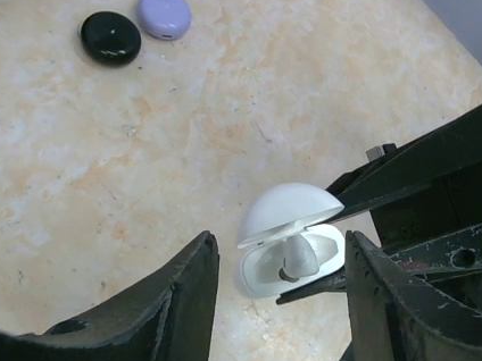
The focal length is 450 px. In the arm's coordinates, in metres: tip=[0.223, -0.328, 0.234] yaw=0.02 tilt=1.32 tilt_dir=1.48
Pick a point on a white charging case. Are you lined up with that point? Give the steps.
White charging case: at (290, 208)
Going straight down, the gripper lands at: (256, 260)
Offset right in the picture ≈ 0.006 m
Offset up in the picture ≈ 0.017 m
Picture right, in the arm's axes = (cos(yaw), sin(yaw)) = (cos(0.02), sin(0.02)) = (1.000, 0.020)
Picture up, in the arm's axes = (-sin(yaw), cos(yaw)) = (-0.020, 1.000)
Move = offset right × picture right + offset up × picture up = 0.006 × (1.000, 0.020) + 0.017 × (-0.020, 1.000) = (0.006, 0.017) m
Target = tip + move = (0.223, -0.328) + (0.006, 0.017) = (0.229, -0.311) m
Distance to move = √(0.006² + 0.017²) = 0.018 m
Lined up (within 0.02 m)? 0.018 < 0.02, so yes
